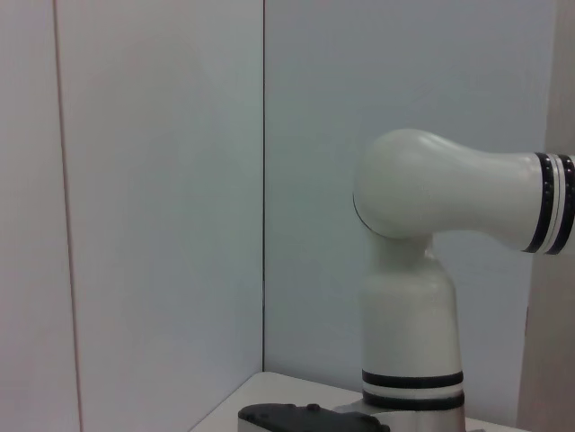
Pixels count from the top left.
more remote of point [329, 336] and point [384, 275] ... point [329, 336]
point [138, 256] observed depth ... 0.611 m
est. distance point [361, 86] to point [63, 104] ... 0.445 m
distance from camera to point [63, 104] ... 0.502 m
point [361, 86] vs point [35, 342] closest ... point [35, 342]
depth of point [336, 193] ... 0.840 m
